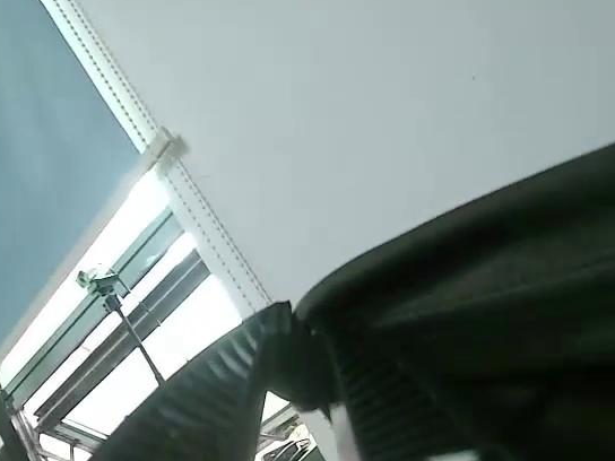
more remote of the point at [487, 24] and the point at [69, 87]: point at [69, 87]
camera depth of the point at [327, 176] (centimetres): 47.7
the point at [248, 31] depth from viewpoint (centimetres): 51.0
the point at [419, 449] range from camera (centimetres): 8.3
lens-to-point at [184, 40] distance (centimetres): 54.8
